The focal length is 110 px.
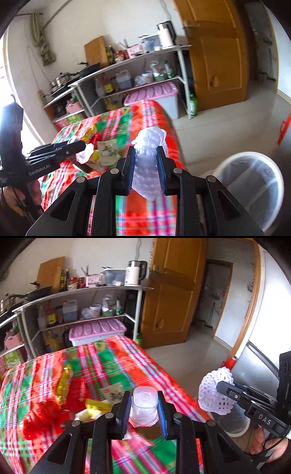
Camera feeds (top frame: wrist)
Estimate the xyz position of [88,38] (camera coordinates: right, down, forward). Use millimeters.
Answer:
(-733, -1100, 1016)

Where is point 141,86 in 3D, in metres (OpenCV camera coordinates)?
(-0.039, -0.401, 1.216)

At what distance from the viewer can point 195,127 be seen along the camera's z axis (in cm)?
101.0

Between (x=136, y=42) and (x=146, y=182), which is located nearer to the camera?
(x=146, y=182)

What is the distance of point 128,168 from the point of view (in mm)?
80

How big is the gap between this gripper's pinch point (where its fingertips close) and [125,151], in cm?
16.7

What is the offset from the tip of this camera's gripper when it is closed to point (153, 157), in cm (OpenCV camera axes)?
(0.7, -0.3, -2.8)

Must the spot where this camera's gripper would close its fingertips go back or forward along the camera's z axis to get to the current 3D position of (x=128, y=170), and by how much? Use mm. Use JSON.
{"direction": "back", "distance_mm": 51}

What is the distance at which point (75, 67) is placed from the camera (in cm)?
121.5

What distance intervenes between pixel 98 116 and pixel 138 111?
0.208 metres

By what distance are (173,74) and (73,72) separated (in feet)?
4.488

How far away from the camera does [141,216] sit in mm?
140

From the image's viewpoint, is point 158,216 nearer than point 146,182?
No

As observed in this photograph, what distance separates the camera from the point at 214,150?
73.9 centimetres

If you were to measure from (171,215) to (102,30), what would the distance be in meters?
1.656

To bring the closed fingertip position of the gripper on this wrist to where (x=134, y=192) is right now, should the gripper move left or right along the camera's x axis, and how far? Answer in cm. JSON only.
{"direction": "left", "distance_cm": 2.1}

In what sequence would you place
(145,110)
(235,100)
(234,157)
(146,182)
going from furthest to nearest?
(235,100) → (145,110) → (234,157) → (146,182)

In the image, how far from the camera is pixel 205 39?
723 millimetres

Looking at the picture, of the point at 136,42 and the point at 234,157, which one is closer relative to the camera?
the point at 234,157

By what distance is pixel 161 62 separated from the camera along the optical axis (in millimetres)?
1067

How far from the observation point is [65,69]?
1.217 m

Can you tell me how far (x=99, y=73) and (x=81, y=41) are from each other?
2.327 feet

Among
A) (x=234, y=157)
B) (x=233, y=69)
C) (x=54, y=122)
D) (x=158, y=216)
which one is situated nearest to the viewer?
(x=158, y=216)

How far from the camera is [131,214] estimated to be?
0.146 m

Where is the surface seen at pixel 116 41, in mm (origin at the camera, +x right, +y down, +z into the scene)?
(-343, -984, 1061)

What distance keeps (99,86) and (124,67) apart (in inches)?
14.62

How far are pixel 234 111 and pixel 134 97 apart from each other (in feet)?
3.849
